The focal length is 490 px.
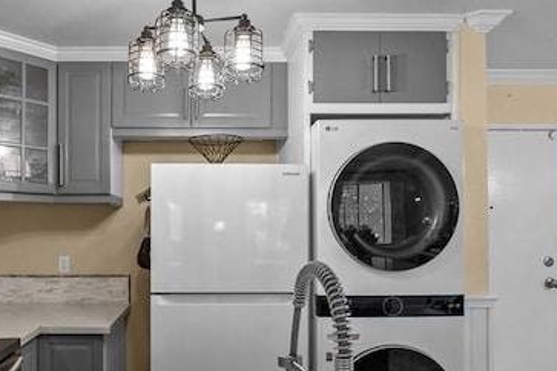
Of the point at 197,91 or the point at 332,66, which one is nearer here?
the point at 197,91

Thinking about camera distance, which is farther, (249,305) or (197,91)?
(249,305)

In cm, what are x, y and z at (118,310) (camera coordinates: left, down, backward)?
(92, 72, -267)

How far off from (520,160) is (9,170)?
3208 millimetres

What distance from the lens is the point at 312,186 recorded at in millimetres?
2372

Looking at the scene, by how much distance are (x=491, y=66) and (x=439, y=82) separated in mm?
1054

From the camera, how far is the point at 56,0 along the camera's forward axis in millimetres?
2155

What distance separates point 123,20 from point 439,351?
84.3 inches

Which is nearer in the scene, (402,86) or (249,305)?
(249,305)

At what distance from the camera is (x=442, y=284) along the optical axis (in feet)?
7.52

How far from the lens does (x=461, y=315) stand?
7.51 feet

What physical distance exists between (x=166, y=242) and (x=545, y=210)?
8.67ft

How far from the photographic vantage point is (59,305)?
2788 millimetres

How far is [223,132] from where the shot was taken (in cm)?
285

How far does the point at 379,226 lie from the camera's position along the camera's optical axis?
227 centimetres

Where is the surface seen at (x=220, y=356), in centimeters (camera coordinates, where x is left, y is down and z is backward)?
(27, 78, -216)

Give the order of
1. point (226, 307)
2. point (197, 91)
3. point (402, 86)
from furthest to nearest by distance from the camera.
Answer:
point (402, 86), point (226, 307), point (197, 91)

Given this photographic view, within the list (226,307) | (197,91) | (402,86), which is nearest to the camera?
(197,91)

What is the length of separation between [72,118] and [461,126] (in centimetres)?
200

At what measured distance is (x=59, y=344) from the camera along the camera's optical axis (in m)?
2.17

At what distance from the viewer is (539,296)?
351 cm

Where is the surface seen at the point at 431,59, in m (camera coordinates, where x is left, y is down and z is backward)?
(-0.73, -0.61, -2.63)

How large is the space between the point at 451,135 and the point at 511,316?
1725 millimetres
